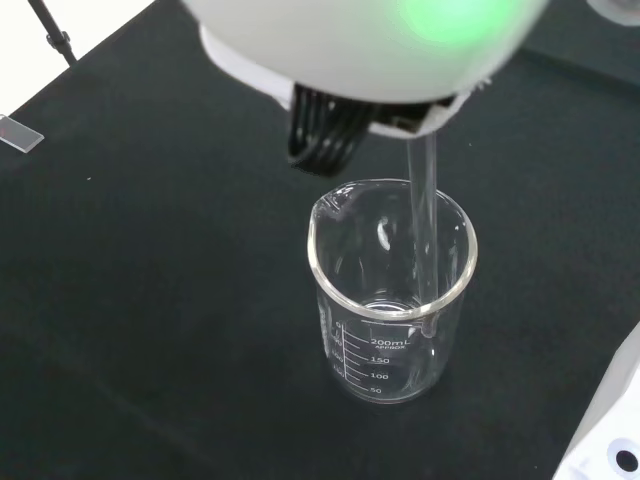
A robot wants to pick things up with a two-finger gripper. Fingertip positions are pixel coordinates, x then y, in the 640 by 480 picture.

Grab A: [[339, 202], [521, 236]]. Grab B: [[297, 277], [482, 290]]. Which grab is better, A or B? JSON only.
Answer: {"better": "B", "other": "slips"}

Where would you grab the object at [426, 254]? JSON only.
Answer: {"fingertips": [[289, 269], [492, 283]]}

